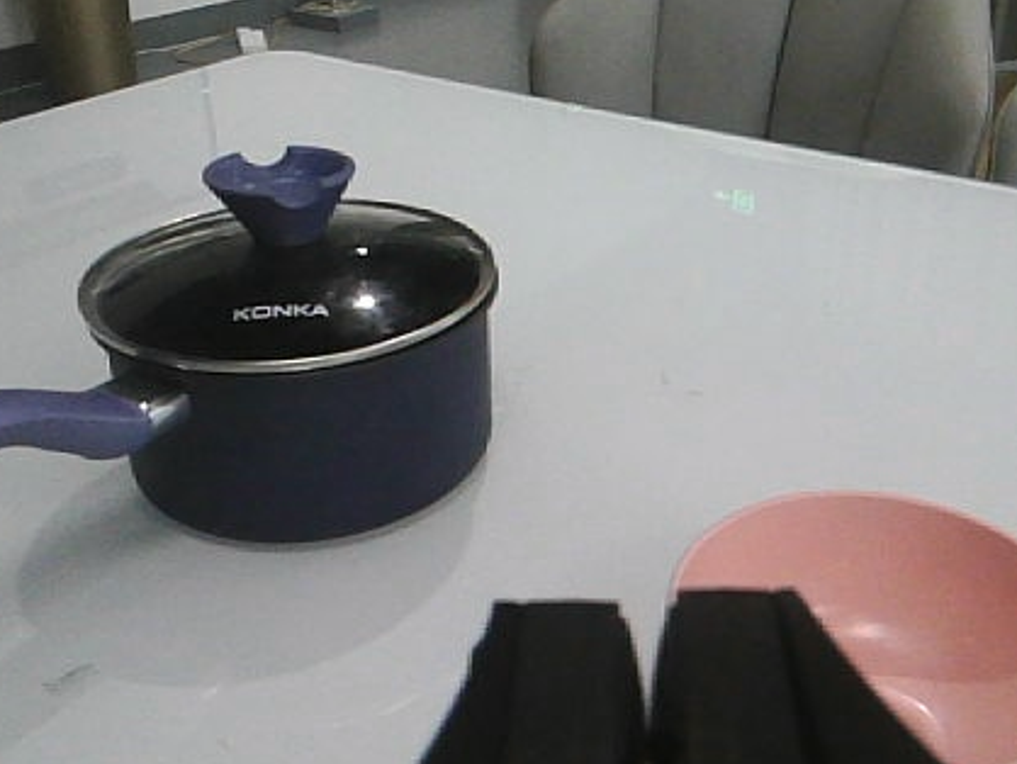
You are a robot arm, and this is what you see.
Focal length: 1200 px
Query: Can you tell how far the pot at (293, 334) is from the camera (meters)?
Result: Roughly 0.465 m from the viewpoint.
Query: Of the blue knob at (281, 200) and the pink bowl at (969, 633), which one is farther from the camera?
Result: The blue knob is further.
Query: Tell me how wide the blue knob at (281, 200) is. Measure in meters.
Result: Something like 0.049 m.
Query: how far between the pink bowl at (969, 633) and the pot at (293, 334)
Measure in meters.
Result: Approximately 0.274 m.
